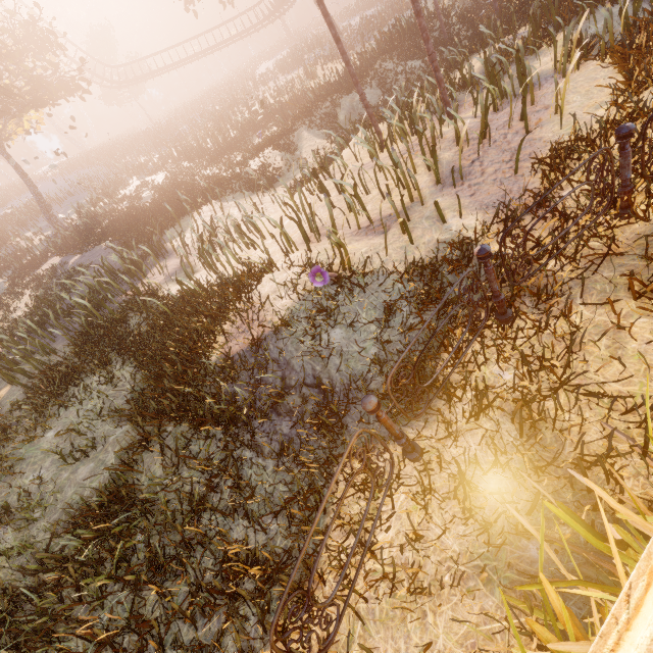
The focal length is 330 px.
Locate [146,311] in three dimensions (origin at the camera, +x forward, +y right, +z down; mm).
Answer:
(8820, -4865, -400)

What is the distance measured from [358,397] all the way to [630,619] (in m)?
3.32

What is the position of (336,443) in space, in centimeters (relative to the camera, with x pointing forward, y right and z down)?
(417, 12, 149)

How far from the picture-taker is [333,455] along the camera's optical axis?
3982 mm

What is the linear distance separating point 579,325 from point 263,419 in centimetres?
400

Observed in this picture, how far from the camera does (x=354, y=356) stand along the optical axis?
15.9ft

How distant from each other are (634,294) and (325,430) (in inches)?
146

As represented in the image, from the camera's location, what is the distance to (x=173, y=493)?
4.36 m

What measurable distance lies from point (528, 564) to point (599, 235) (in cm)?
360

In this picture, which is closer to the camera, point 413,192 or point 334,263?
point 334,263

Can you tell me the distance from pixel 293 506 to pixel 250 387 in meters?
1.88

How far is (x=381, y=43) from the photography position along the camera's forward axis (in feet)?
54.4

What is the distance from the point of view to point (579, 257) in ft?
13.9

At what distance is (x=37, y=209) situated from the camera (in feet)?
89.9

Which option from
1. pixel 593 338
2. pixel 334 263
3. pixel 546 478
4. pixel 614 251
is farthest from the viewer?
pixel 334 263

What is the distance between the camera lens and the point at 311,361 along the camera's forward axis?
16.8ft

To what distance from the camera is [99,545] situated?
4.35 metres

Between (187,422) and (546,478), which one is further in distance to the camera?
(187,422)

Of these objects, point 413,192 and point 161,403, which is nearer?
point 161,403

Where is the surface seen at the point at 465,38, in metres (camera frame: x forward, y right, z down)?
(14.83, 6.33, -13.09)

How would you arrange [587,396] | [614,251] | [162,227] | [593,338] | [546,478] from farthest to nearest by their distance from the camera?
[162,227] → [614,251] → [593,338] → [587,396] → [546,478]

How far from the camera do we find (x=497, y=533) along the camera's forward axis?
9.66 ft

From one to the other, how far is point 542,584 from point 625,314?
3086mm
